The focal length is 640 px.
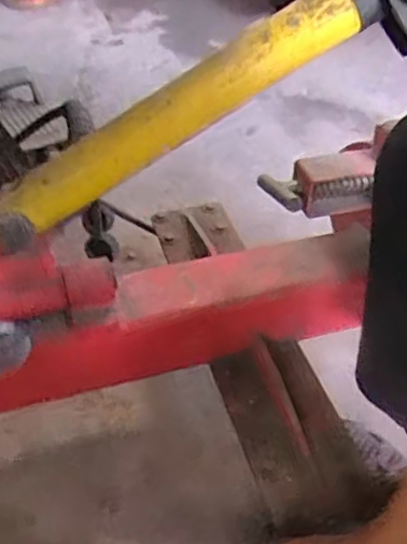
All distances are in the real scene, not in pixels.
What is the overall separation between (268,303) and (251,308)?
0.070 ft

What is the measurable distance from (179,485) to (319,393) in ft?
0.68

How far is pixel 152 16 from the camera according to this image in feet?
6.26

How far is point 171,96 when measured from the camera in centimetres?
61.2

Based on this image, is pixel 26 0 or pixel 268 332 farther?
pixel 26 0

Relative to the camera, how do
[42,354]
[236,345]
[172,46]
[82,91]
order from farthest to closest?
[172,46], [82,91], [236,345], [42,354]

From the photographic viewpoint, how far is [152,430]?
33.34 inches

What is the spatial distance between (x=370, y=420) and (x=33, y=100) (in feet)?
2.82

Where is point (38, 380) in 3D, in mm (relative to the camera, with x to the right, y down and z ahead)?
(-179, 119, 708)

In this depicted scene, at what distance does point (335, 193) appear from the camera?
71.0 cm

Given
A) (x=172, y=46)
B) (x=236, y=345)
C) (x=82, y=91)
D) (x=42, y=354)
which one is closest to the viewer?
(x=42, y=354)

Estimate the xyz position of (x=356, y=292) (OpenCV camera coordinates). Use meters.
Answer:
(0.186, 0.025, 0.764)

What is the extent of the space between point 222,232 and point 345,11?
0.42m

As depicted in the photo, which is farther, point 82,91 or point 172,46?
point 172,46

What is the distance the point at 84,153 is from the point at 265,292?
25.4 cm

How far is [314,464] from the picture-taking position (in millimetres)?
660

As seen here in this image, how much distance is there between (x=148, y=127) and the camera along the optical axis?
615 mm

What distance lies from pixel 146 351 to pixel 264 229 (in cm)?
43.8

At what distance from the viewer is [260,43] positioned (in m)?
0.59

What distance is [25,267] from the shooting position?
66.8cm

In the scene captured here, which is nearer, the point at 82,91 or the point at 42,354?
the point at 42,354

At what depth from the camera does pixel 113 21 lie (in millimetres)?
1947

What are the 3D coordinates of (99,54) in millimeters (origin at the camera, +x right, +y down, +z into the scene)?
(-276, -582, 1761)
